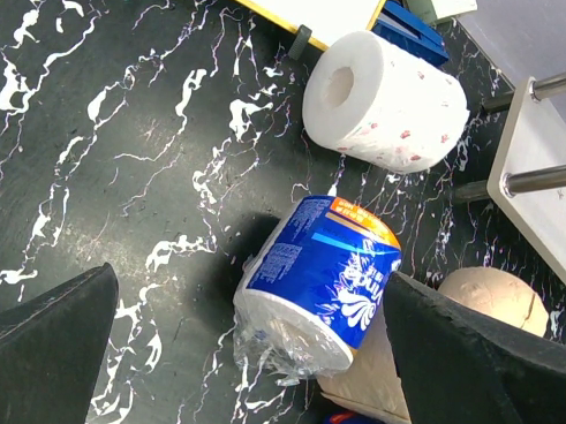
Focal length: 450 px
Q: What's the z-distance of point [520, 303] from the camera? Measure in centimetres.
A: 47.0
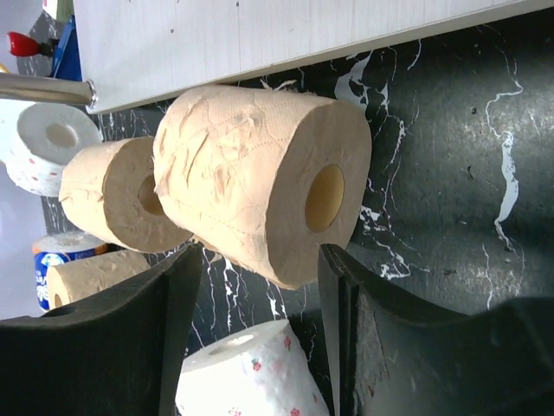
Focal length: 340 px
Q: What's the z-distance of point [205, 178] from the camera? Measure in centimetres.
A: 19.1
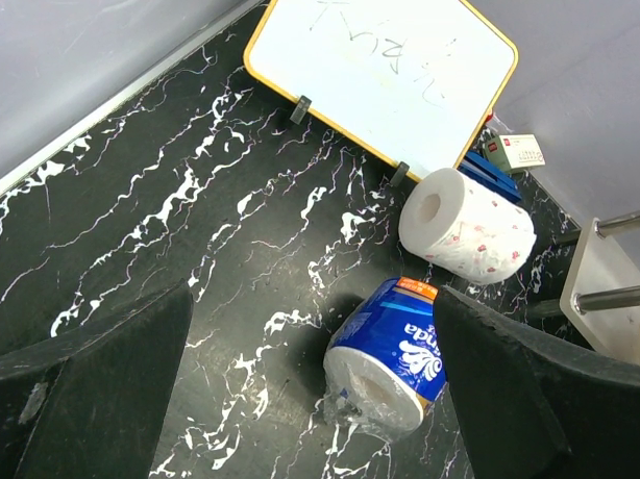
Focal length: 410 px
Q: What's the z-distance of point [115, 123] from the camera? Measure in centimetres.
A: 37.7
